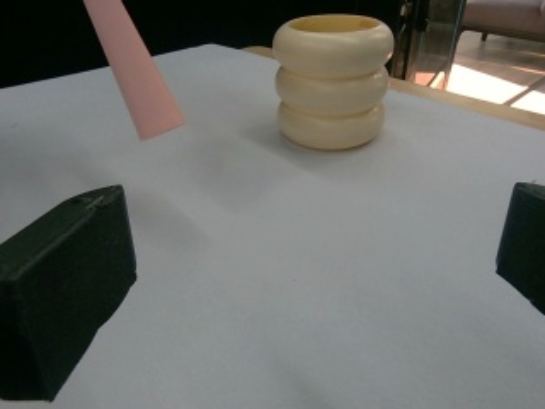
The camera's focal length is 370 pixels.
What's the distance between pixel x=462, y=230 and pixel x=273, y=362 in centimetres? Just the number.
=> 15.3
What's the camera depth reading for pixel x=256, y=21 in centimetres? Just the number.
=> 103.4
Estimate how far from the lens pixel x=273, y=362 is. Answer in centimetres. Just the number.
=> 17.4
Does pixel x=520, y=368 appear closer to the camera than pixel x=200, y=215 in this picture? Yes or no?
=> Yes.
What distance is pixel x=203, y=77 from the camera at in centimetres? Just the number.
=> 52.9
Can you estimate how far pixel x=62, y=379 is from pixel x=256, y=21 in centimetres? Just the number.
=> 111.0
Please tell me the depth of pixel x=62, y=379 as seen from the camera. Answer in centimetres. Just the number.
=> 6.6
